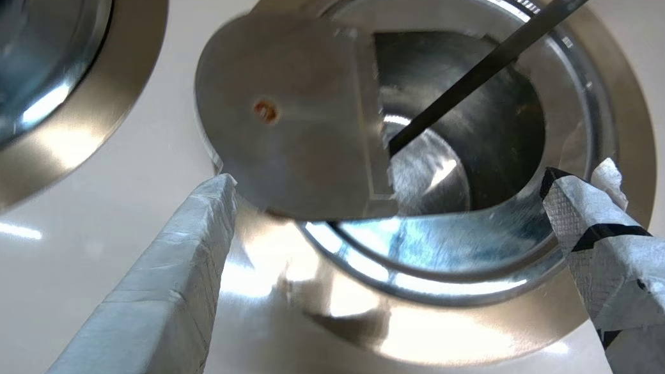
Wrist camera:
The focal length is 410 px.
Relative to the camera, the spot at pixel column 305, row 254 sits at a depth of 0.243m.
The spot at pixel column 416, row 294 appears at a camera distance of 0.238m.
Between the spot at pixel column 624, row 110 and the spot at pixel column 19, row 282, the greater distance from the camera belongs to the spot at pixel column 624, row 110.
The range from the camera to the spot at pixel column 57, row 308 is 0.230m.
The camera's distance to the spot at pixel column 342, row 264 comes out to 0.240m.
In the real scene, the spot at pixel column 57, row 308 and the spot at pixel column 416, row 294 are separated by 0.199m, point to point.
